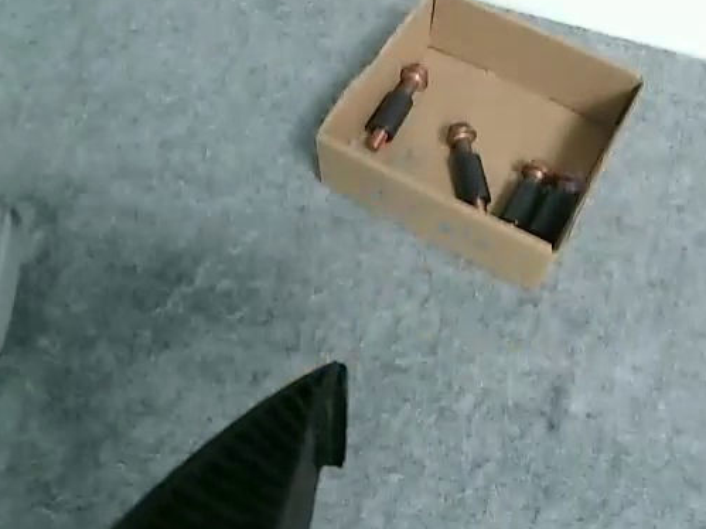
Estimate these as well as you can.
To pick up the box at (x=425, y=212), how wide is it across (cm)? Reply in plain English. The box at (x=425, y=212) is roughly 15.9 centimetres across.
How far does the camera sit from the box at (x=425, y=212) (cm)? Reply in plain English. The z-distance from the camera to the box at (x=425, y=212) is 37.2 centimetres.
